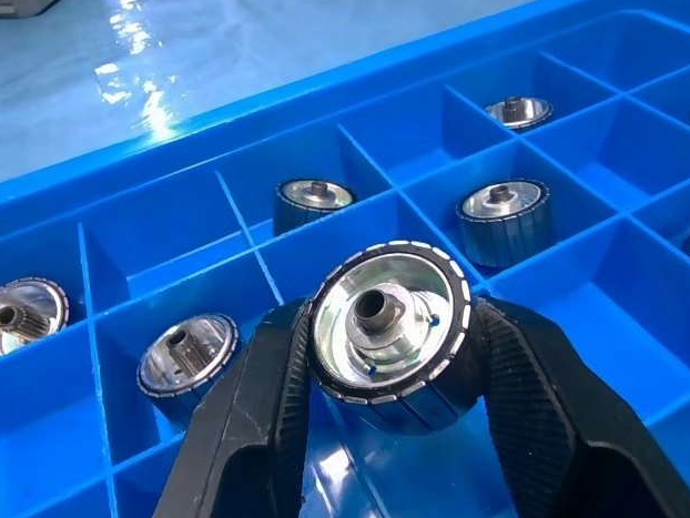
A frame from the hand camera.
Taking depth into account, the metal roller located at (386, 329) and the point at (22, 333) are 5 in apart.
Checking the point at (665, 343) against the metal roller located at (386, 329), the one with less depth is the metal roller located at (386, 329).
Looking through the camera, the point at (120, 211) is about 6 in away.
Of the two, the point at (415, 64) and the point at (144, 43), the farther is the point at (144, 43).
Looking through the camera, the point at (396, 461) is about 5 in away.
